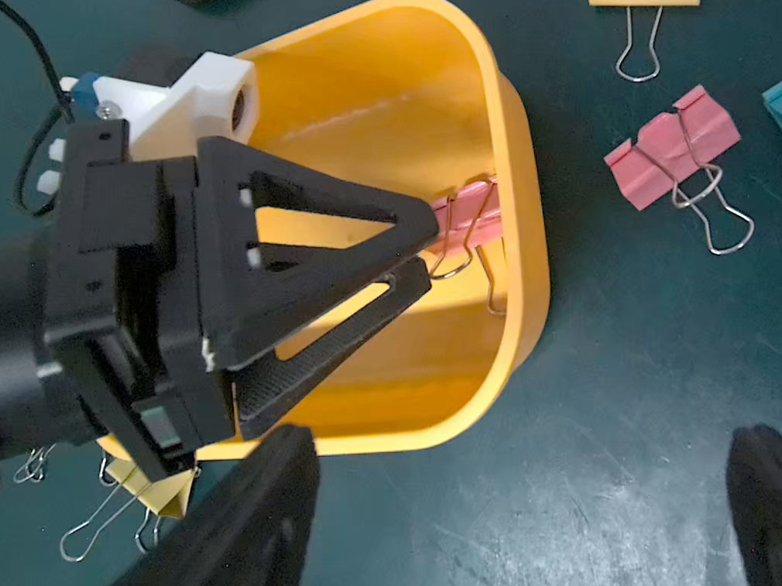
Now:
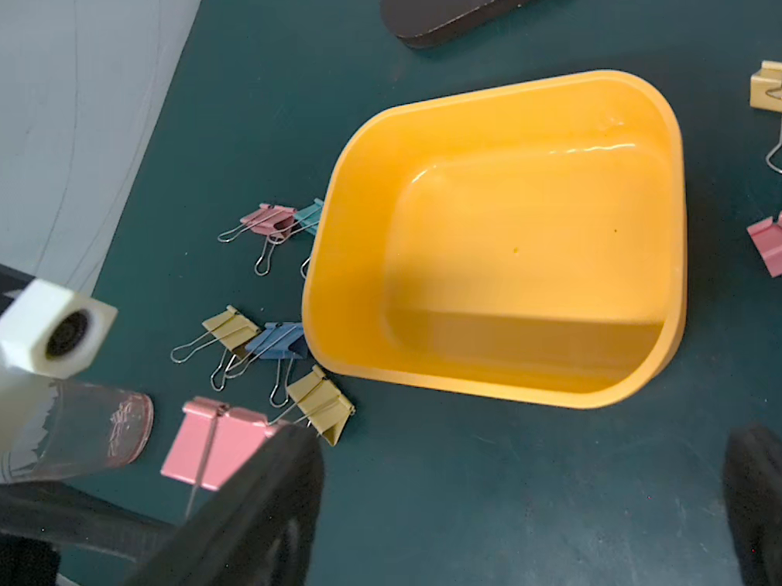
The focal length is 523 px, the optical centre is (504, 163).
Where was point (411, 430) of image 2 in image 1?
hidden
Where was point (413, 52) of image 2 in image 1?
[192, 9]
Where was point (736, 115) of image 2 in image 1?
[577, 20]
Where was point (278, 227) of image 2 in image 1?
hidden
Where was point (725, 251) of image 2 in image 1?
[585, 190]
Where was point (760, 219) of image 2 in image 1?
[618, 144]
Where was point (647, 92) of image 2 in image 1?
[445, 12]
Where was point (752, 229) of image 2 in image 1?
[609, 158]
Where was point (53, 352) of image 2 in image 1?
moved
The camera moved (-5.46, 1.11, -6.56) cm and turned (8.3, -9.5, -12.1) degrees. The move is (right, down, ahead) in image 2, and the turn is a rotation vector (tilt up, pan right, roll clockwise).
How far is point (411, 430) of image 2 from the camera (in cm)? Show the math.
Same point in image 1: hidden, so can't triangulate
Depth: about 34.6 cm
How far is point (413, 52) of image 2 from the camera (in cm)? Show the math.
Same point in image 1: (192, 9)
Lens distortion: small, but non-square pixels can throw off triangulation
Depth: about 49.2 cm
